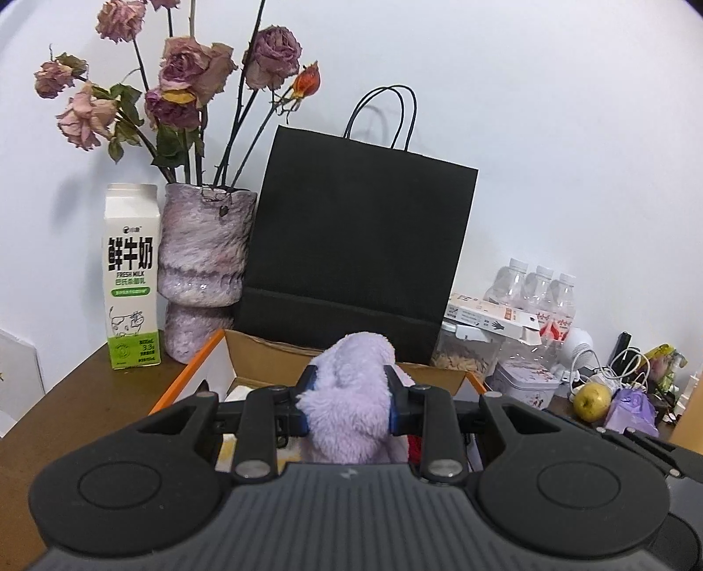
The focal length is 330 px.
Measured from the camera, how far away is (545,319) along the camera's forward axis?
0.498 metres

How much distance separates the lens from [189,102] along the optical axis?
24.3 cm

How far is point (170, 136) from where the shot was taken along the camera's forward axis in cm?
32.0

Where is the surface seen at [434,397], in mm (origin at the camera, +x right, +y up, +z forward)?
(27, -34, 99)

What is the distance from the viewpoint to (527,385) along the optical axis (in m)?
0.425

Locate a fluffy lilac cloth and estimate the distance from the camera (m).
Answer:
[352, 395], 0.112 m

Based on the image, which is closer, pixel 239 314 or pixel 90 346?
pixel 239 314

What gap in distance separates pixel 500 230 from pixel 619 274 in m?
0.347

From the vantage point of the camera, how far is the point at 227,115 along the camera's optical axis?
424 mm

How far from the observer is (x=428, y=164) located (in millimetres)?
359

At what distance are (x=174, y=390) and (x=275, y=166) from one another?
10.41 inches

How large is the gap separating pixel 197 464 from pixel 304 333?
346mm

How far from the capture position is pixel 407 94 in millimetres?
434

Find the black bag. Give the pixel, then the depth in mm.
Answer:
(358,246), 382 mm

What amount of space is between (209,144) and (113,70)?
0.282 meters

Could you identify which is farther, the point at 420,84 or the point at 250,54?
the point at 420,84

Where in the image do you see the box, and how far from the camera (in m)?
[264,352], 0.389 m

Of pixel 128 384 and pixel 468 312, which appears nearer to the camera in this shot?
pixel 128 384

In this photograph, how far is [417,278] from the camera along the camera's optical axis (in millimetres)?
391

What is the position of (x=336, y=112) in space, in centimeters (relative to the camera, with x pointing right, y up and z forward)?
(-2.0, 26.9, 43.7)
